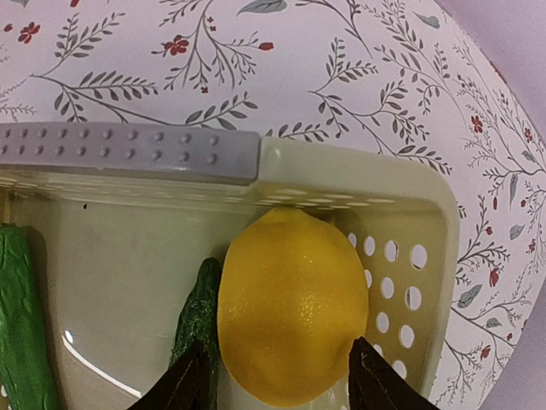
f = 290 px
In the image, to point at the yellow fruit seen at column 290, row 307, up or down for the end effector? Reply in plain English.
In the wrist camera frame, the gripper points at the yellow fruit seen at column 290, row 307 by going up.

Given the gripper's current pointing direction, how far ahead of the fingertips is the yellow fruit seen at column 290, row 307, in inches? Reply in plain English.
The forward distance from the fingertips along the tool axis to the yellow fruit seen at column 290, row 307 is 0.4 inches.

